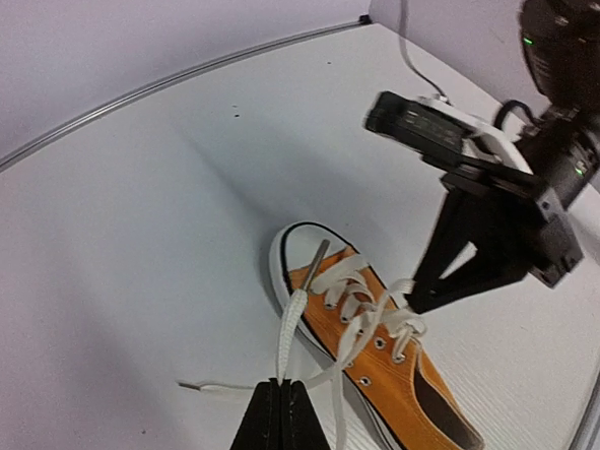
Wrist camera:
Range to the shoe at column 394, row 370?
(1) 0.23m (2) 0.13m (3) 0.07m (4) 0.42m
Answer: 1
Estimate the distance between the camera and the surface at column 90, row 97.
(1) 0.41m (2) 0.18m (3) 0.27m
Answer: 1
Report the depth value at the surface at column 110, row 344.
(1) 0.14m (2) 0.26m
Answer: 2
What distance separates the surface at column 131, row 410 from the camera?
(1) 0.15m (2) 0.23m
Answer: 2
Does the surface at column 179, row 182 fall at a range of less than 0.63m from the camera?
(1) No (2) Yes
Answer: 2
